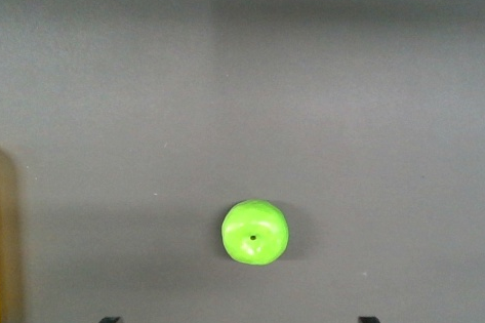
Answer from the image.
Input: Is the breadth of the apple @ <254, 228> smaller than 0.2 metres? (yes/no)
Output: yes
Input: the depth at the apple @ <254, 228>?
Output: approximately 447 millimetres
